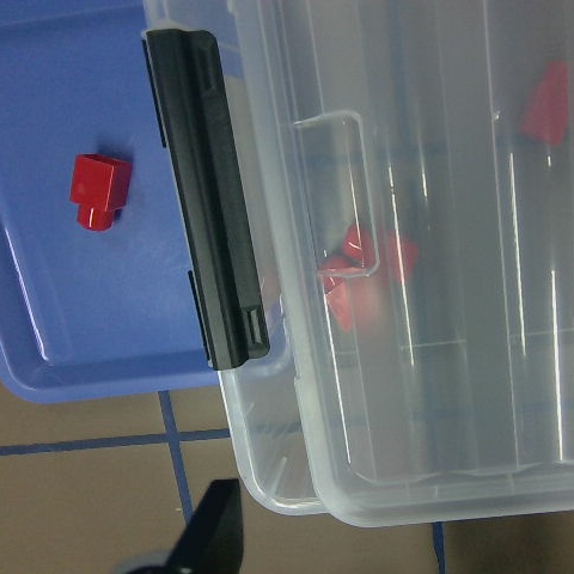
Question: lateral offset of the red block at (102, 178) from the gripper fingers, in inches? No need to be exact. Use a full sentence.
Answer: To line the gripper up with the red block at (102, 178), it needs to move 8 inches left.

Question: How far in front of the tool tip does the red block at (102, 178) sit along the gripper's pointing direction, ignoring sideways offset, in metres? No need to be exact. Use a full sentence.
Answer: The gripper's remaining advance to be level with the red block at (102, 178) is 0.27 metres.

